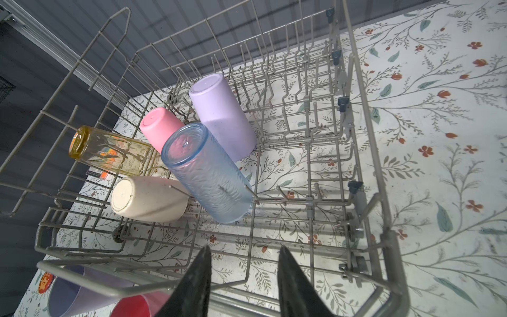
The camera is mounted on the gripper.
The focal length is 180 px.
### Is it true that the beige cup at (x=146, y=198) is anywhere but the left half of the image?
No.

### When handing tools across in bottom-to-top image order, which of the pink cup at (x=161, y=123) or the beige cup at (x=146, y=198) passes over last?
The pink cup.

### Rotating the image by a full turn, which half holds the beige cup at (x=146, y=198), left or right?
Left.

